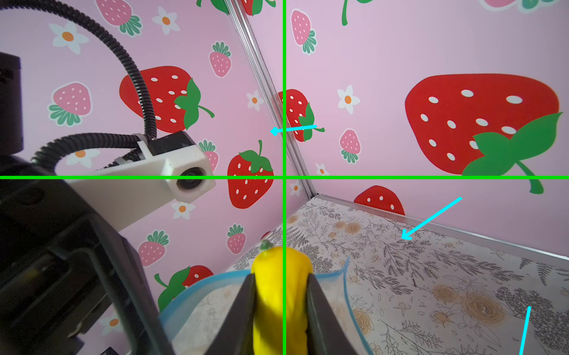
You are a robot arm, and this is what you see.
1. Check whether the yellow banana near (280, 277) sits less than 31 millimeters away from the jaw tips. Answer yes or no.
yes
